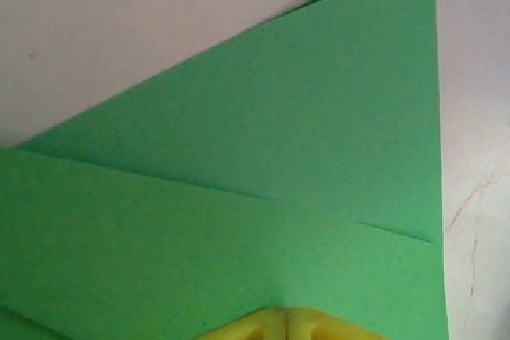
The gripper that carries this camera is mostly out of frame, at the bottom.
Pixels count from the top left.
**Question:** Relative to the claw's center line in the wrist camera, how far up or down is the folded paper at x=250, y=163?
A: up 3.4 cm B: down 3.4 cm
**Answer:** A

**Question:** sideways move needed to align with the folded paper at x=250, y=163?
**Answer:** Left 0.6 cm

